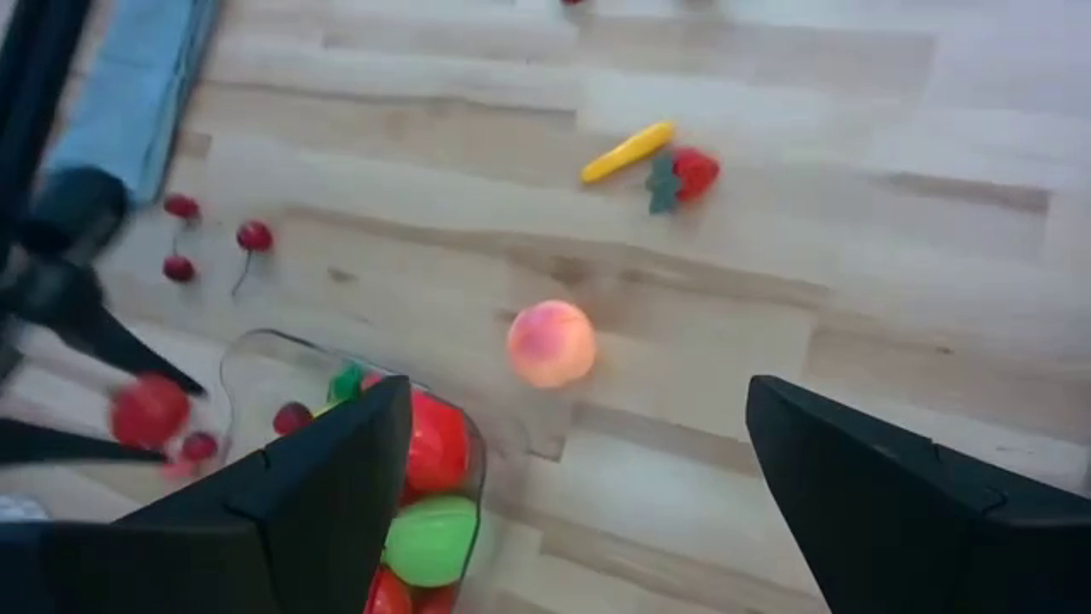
**Is the round pink-orange toy peach located at column 551, row 333 too wide for fingers limited to a 2 centimetres opening? Return JSON.**
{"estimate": true}

**Compared to the round pink-orange toy peach located at column 551, row 333, is the shiny red ball located at column 256, row 236 more to the left or to the right in this photo? Return JSON.**
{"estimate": "left"}

**To reach the round pink-orange toy peach located at column 551, row 333, which vertical direction in the picture must the shiny red ball located at column 256, row 236 travel? Return JSON.**
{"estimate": "down"}

